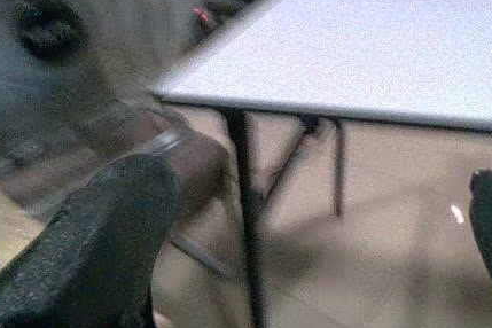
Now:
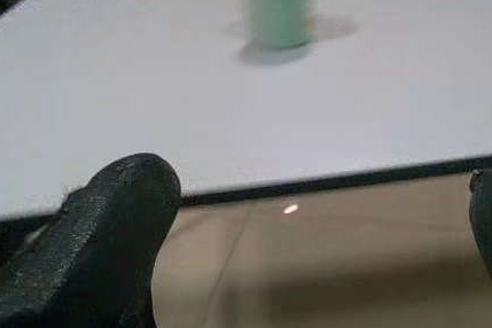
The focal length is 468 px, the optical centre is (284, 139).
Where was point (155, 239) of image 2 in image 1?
on the gripper
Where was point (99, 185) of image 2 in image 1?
on the gripper
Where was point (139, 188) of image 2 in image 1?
on the gripper
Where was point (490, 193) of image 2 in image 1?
on the gripper
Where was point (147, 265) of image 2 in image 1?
on the gripper
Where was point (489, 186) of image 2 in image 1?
on the gripper
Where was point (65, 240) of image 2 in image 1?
on the gripper
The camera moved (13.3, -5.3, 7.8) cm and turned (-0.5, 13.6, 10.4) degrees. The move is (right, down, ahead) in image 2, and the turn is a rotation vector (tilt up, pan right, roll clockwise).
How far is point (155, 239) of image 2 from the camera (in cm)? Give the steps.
In image 1: it moves with the camera, so can't triangulate
Estimated depth ≈ 8.7 cm
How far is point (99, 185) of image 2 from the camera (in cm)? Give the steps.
In image 1: it moves with the camera, so can't triangulate
Estimated depth ≈ 8.0 cm
